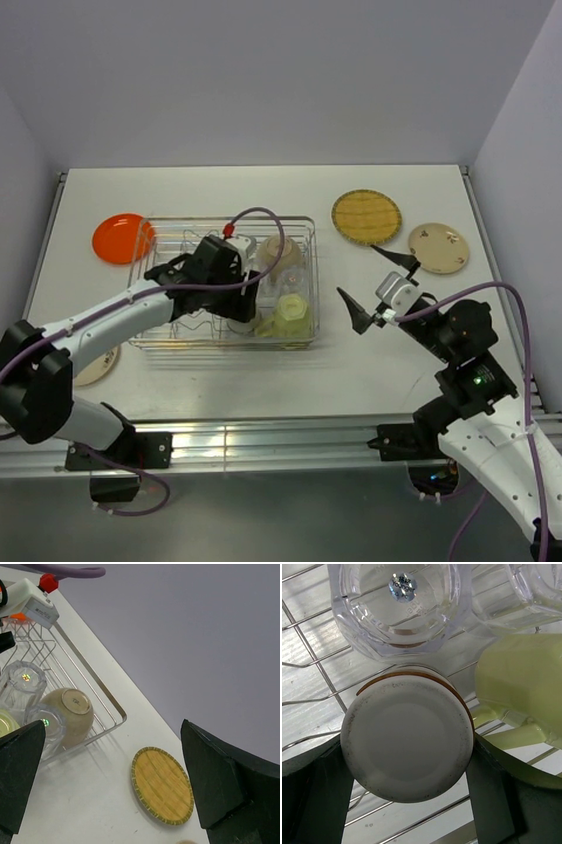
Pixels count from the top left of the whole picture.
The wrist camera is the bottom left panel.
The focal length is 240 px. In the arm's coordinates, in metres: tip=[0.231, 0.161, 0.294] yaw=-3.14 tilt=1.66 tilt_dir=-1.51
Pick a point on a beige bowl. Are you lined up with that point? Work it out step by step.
Beige bowl: pixel (70, 713)
Going straight down, the gripper lands at: (4, 841)
Offset right in the picture: about 0.030 m
Offset up in the picture: about 0.186 m
Picture right, in the arm's axes = (cos(yaw), sin(yaw)) = (cos(-3.14), sin(-3.14)) = (-1.000, -0.002)
Picture up, in the arm's axes = (-sin(yaw), cos(yaw)) = (0.002, -1.000)
Move = offset right * picture right + offset up * picture up = 0.030 * (-1.000, -0.002) + 0.186 * (0.002, -1.000) = (-0.030, -0.186) m
New position = tip + move = (0.231, 0.161) + (-0.030, -0.186) = (0.201, -0.025) m
Distance to move = sqrt((-0.030)^2 + (-0.186)^2) = 0.188 m
Lined up (within 0.02 m)? 0.188 >= 0.02, so no
